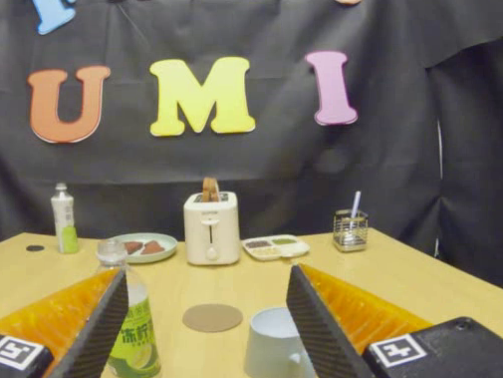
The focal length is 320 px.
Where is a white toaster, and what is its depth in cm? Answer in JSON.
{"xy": [211, 228], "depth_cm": 67.6}
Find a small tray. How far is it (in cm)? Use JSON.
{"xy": [274, 247], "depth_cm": 75.3}
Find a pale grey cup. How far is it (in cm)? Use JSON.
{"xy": [276, 344], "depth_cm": 25.9}
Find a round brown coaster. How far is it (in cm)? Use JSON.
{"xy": [213, 318], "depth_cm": 42.4}
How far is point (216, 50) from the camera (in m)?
1.043
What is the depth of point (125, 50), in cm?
103.8
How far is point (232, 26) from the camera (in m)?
1.052
